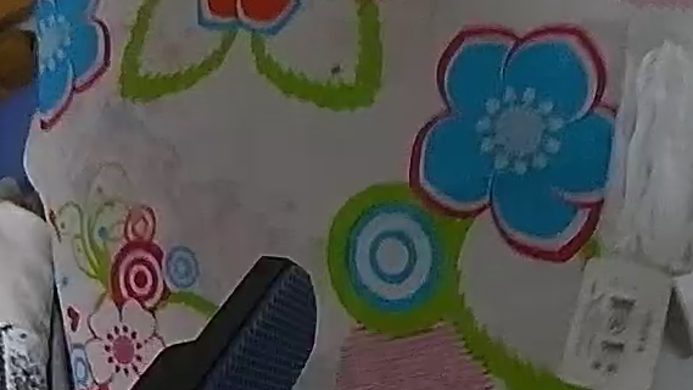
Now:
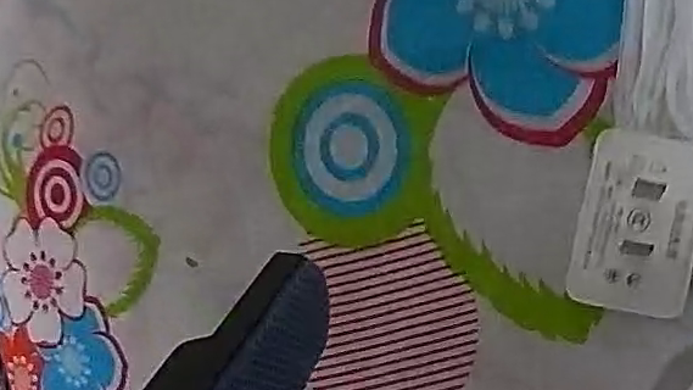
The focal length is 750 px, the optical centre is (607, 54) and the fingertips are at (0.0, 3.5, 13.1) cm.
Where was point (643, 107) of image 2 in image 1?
[623, 240]
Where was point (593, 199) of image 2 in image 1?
[582, 308]
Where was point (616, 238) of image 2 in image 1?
[598, 338]
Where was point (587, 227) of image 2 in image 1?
[578, 327]
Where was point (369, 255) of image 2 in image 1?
[407, 341]
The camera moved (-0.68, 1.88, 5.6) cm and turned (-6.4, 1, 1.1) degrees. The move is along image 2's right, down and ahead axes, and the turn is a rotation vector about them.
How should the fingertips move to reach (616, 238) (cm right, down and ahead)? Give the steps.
Match in image 1: (598, 338)
Lens distortion: noticeable, but triangulation still works here
With the camera's turn undone = (598, 338) rotated by (6.4, -1, -1.1) degrees = (590, 246)
Parallax in x = 590 - 616 = -26 px
Pixels from centre = 590 - 607 = -17 px
Depth = (focal length × move right - pixels from centre × move ahead) / parallax = (750 × (-0.68) - (-17) × 5.6) / (-26) = (-510 - (-95.2)) / (-26) = -414.8 / (-26) = 16.0 cm
Right of the camera = (x - centre x) × depth / focal length = (616 - 607) × 16.0 / 750 = 0.2 cm
Down from the camera = (y - centre y) × depth / focal length = (238 - 54) × 16.0 / 750 = 3.9 cm
Offset = (right, down, depth) - fingertips = (0.2, 3.9, 16.0) - (0.0, 3.5, 13.1) = (0.2, 0.4, 2.9) cm
Is that point where the fingertips would close? no
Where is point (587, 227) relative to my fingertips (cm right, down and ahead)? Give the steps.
Match in image 1: (578, 327)
Lens distortion: too large to triangulate
Estimated depth ≈ 15.9 cm
Right of the camera = (x - centre x) × depth / focal length = (587 - 607) × 15.9 / 750 = -0.4 cm
Down from the camera = (y - centre y) × depth / focal length = (227 - 54) × 15.9 / 750 = 3.7 cm
Offset = (right, down, depth) - fingertips = (-0.4, 3.7, 15.9) - (0.0, 3.5, 13.1) = (-0.4, 0.2, 2.8) cm
Is that point where the fingertips would close? no
